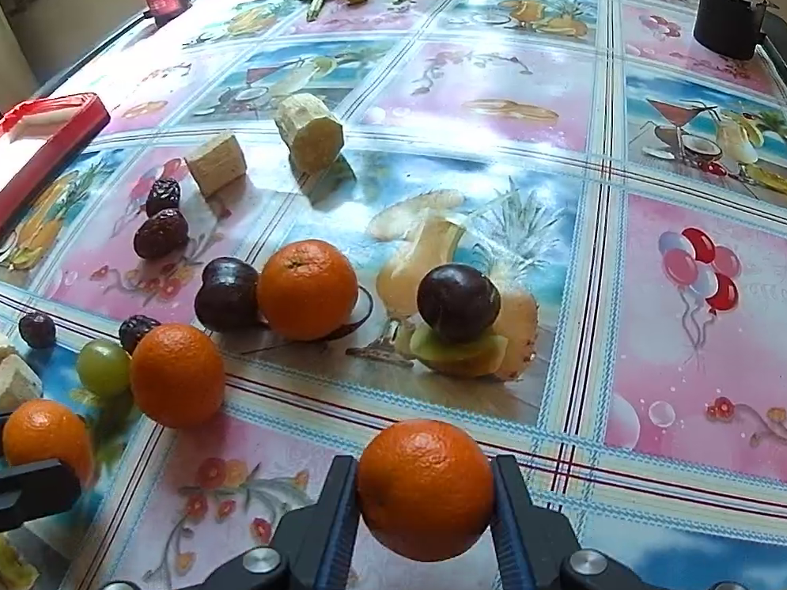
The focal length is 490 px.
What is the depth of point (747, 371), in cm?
15.5
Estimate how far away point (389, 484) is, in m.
0.102
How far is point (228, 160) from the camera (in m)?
0.221
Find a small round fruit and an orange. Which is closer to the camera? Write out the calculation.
Small round fruit: pixel (459, 301), depth ≈ 15.8 cm
Orange: pixel (424, 479), depth ≈ 10.0 cm
Depths: 10.0 < 15.8
Closer to the camera: orange
